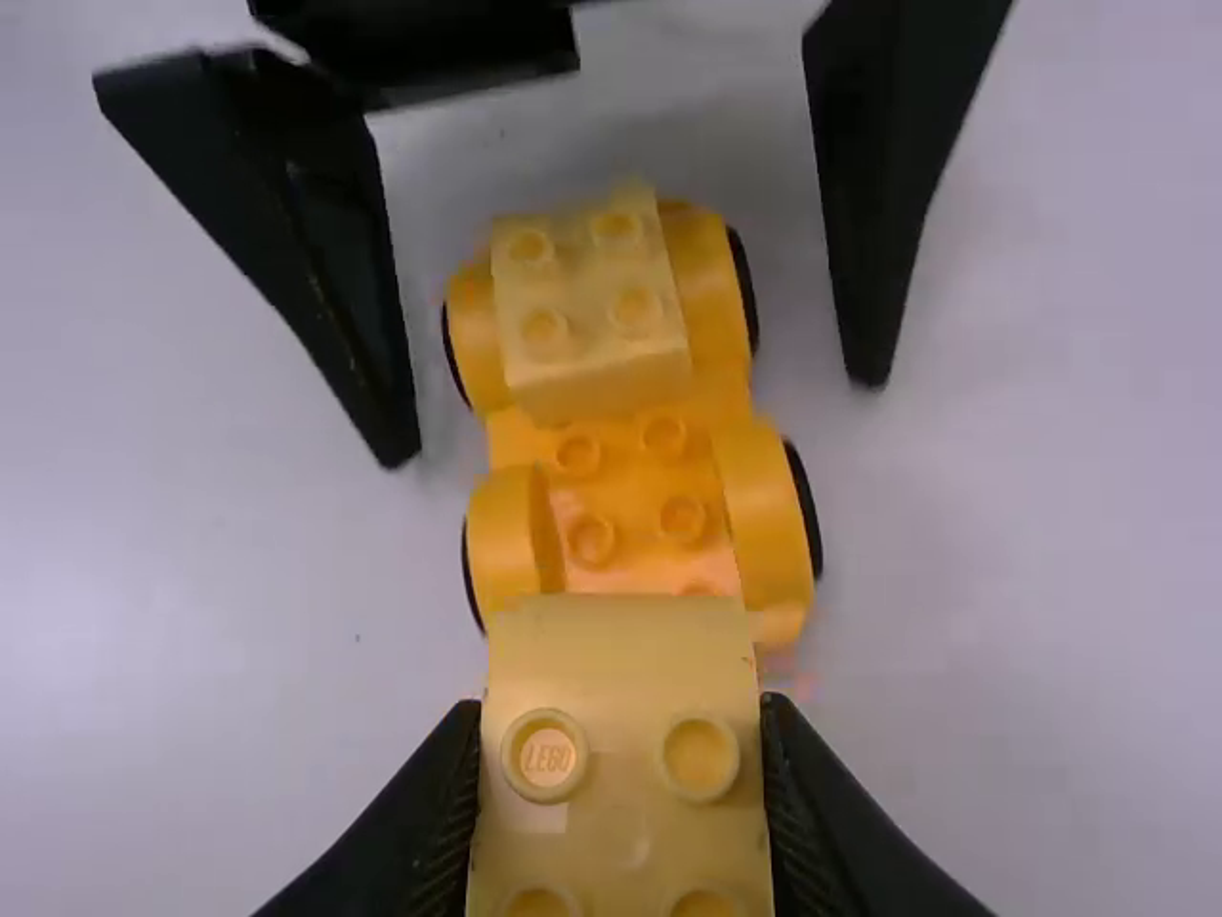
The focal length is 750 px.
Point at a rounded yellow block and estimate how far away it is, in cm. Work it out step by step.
Location: (516, 554)
Opposite edges: (469, 550), (557, 531)
Span in the image = sqrt((557 - 469)**2 + (550 - 531)**2) = 90 px
Actual span ~ 1.5 cm
Depth = focal length * actual span / span in the image = 750 * 1.5 / 90 = 12.5 cm
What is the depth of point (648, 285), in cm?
13.0
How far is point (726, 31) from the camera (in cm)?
20.1
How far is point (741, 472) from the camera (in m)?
0.124
